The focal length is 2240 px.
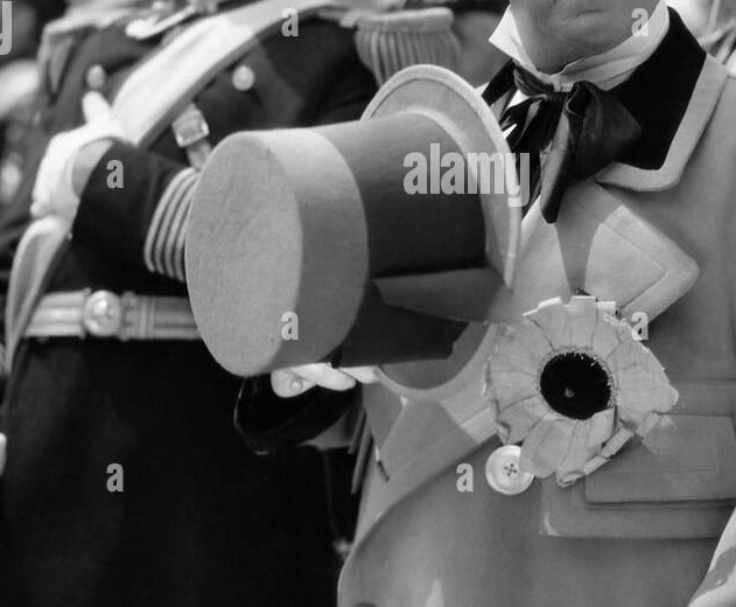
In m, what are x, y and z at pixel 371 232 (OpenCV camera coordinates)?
(0.00, -0.08, 2.64)

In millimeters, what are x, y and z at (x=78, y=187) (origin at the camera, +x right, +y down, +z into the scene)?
(-483, -194, 3757)

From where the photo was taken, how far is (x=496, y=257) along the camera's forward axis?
2716 mm

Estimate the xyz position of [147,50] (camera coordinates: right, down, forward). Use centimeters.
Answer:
(-40, -46, 411)

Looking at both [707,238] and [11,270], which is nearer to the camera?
[707,238]

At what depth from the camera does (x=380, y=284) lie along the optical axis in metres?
2.65

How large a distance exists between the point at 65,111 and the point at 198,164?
1.26 ft

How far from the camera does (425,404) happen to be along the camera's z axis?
9.44 feet

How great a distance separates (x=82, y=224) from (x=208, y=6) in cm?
58

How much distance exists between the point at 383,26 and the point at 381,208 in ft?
4.29

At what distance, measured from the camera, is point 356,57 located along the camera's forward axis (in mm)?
3959

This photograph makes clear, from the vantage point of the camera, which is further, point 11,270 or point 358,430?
point 11,270

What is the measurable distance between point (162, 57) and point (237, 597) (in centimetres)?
97

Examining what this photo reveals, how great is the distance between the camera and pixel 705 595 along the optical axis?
2630 mm

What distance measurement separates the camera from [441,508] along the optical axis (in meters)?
2.85

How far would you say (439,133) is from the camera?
106 inches

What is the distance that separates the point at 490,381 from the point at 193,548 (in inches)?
50.7

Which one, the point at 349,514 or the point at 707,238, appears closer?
the point at 707,238

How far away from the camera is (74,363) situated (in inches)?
154

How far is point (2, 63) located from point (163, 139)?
3552mm

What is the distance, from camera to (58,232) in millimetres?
3928
